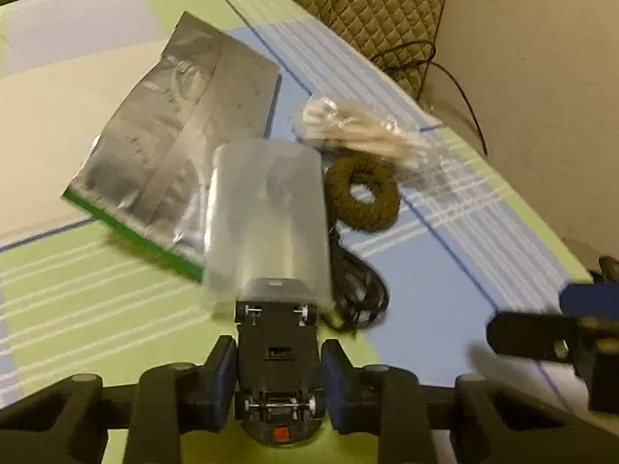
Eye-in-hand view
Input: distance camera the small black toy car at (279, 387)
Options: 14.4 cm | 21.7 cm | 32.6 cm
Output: 14.4 cm
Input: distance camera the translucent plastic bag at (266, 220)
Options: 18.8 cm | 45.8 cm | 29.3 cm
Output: 18.8 cm
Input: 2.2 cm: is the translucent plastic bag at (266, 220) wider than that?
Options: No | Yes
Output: Yes
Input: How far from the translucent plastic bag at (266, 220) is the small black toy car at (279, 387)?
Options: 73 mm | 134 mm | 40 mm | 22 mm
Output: 73 mm
